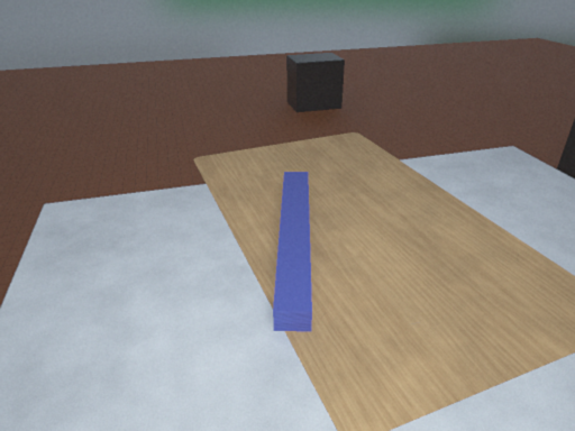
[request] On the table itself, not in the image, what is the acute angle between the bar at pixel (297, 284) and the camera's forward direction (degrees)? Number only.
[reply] 2
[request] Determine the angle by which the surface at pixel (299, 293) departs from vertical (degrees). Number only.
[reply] 90
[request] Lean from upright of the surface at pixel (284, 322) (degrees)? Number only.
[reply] 0
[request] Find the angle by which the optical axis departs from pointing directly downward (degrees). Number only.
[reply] 58
